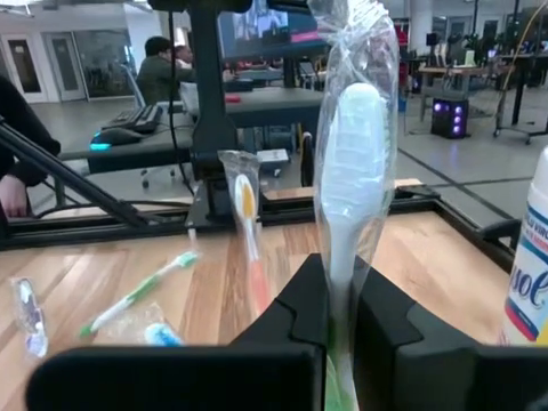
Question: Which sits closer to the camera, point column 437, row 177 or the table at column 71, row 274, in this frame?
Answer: The table at column 71, row 274

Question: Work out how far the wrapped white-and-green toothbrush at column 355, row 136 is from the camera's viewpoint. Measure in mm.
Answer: Approx. 81 millimeters

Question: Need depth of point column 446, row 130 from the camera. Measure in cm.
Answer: Approx. 487.9 centimeters

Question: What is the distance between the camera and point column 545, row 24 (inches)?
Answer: Approx. 162.9 inches

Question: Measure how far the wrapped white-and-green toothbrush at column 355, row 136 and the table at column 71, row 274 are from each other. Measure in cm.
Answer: Approx. 55.0 centimeters

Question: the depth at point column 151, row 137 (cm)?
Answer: Approx. 104.0 centimeters

